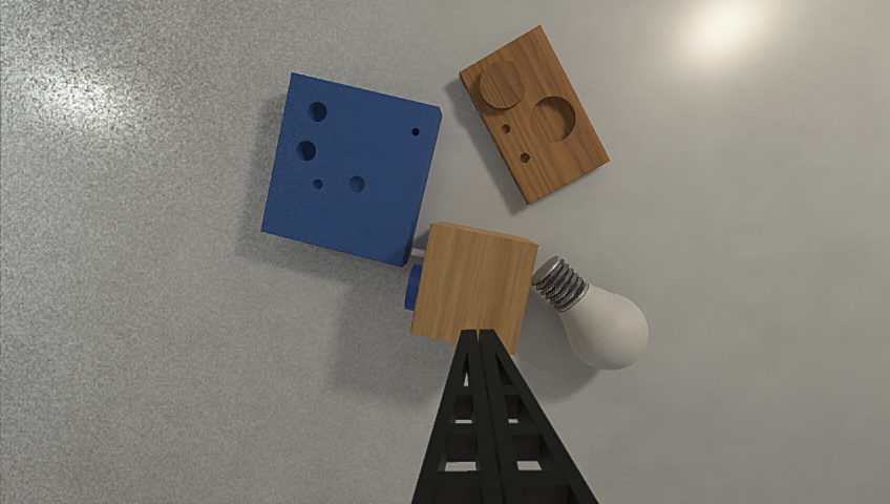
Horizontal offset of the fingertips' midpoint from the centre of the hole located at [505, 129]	8.9 cm
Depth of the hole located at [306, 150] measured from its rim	1.2 cm
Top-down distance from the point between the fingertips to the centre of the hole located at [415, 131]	9.3 cm
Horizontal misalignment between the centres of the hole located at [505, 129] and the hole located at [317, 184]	12.5 cm
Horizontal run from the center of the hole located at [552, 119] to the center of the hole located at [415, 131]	8.7 cm
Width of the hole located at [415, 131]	0.5 cm
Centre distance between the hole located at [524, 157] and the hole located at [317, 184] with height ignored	13.4 cm
